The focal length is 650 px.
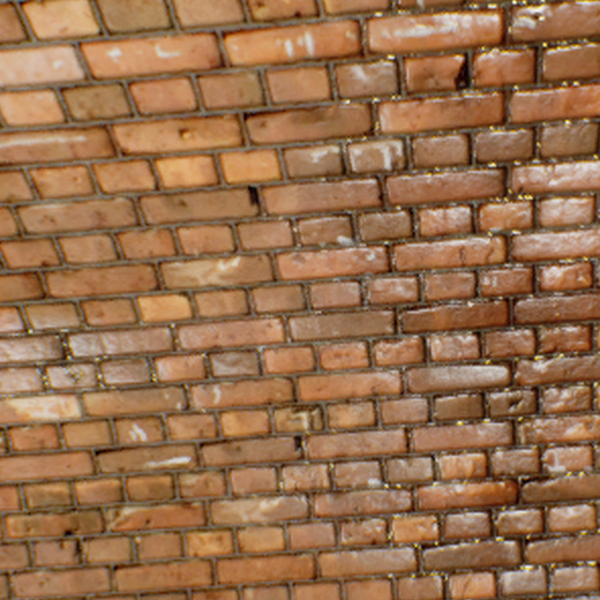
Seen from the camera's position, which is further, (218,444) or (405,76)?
(218,444)

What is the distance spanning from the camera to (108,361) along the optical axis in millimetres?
1990

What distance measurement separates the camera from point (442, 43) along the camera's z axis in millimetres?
1409

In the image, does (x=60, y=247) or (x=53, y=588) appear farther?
(x=53, y=588)

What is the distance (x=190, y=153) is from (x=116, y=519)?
3.77 feet

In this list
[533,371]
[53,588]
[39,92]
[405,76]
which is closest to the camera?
[405,76]

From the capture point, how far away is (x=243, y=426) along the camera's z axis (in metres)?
1.97

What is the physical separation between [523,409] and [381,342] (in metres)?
0.46

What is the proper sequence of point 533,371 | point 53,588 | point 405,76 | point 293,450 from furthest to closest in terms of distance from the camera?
point 53,588
point 293,450
point 533,371
point 405,76

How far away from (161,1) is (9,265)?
0.85m

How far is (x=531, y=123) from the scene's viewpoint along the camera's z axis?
1.48 m

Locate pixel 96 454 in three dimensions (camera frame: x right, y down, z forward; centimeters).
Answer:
(-57, 46, 209)

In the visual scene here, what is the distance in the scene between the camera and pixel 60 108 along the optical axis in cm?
165

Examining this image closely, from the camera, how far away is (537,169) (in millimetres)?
1535

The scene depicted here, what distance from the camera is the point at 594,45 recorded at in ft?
4.44

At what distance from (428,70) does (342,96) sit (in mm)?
206

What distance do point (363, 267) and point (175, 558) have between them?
1.08m

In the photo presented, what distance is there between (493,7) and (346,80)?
1.18 ft

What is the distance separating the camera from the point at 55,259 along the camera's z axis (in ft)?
6.19

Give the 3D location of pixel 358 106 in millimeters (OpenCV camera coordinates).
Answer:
(150, -452, 1527)

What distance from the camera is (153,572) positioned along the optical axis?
2103 millimetres

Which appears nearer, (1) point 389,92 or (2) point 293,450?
(1) point 389,92

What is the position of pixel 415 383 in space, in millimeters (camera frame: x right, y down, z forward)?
(344, 239, 1840)
